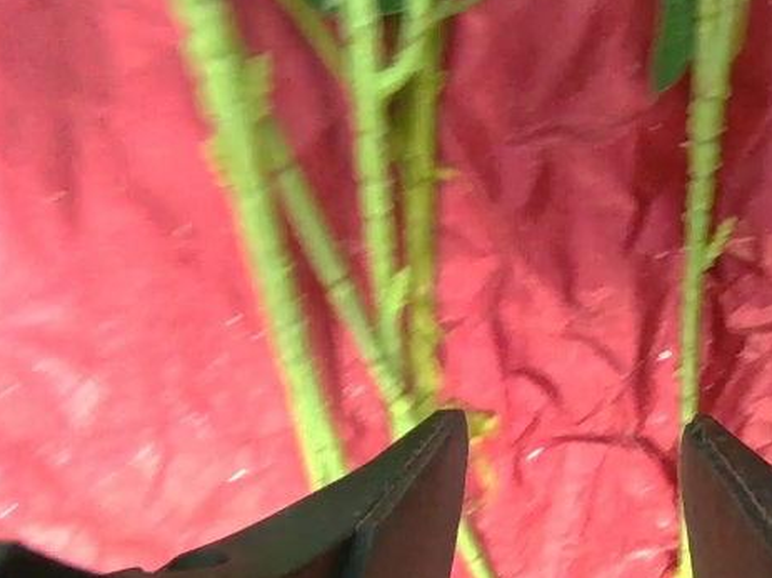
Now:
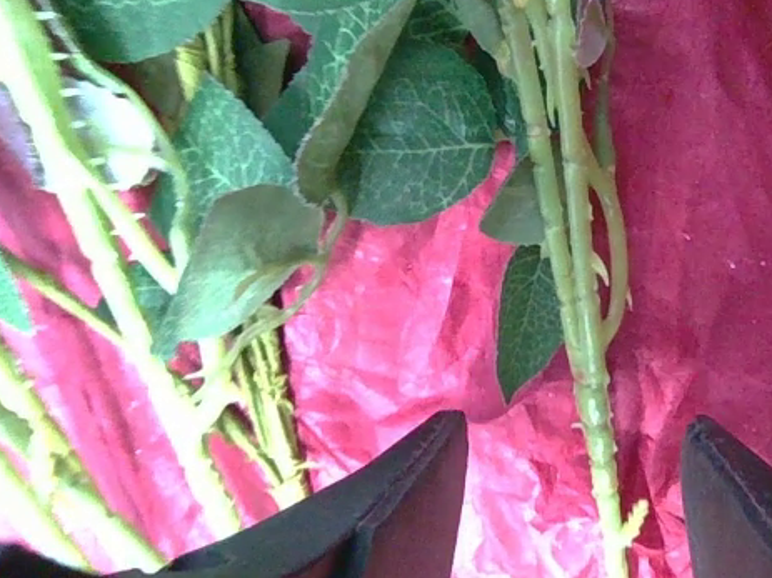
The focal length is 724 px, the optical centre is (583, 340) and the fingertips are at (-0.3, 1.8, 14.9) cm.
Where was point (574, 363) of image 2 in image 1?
[698, 79]
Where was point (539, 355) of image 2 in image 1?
[665, 73]
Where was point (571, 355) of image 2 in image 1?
[696, 72]
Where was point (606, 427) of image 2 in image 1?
[714, 142]
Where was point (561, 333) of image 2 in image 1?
[692, 51]
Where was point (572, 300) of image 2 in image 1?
[713, 15]
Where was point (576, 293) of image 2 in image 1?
[717, 8]
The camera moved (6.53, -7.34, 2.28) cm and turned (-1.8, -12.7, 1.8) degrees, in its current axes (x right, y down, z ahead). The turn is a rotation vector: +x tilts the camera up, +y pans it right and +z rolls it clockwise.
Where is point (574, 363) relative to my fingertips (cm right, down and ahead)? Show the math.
Match in image 1: (698, 79)
Lens distortion: small
Corrected for the turn = (698, 79) rotated by (1.8, 12.7, -1.8) degrees = (865, 29)
Disparity in y = 29 - 363 = -334 px
Pixels from centre = 29 - 340 = -311 px
Depth = (focal length * move down - pixels from centre * move ahead) / disparity = (724 * (-7.34) - (-311) * 2.28) / (-334) = (-5314.16 - (-709.08)) / (-334) = -4605.08 / (-334) = 13.8 cm
Right of the camera = (x - centre x) * depth / focal length = (574 - 583) * 13.8 / 724 = -0.2 cm
Down from the camera = (y - centre y) * depth / focal length = (363 - 340) * 13.8 / 724 = 0.4 cm
Offset = (right, down, depth) - fingertips = (-0.2, 0.4, 13.8) - (-0.3, 1.8, 14.9) = (0.1, -1.4, -1.1) cm
Between the fingers? maybe
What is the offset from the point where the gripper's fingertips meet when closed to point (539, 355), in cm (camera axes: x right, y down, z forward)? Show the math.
Match in image 1: (665, 73)
Lens distortion: small
Corrected for the turn = (665, 73) rotated by (1.8, 12.7, -1.8) degrees = (827, 27)
Disparity in y = 27 - 355 = -328 px
Pixels from centre = 27 - 340 = -313 px
Depth = (focal length * move down - pixels from centre * move ahead) / disparity = (724 * (-7.34) - (-313) * 2.28) / (-328) = (-5314.16 - (-713.64)) / (-328) = -4600.52 / (-328) = 14.0 cm
Right of the camera = (x - centre x) * depth / focal length = (539 - 583) * 14.0 / 724 = -0.9 cm
Down from the camera = (y - centre y) * depth / focal length = (355 - 340) * 14.0 / 724 = 0.3 cm
Offset = (right, down, depth) - fingertips = (-0.9, 0.3, 14.0) - (-0.3, 1.8, 14.9) = (-0.6, -1.5, -0.9) cm
Between the fingers? maybe
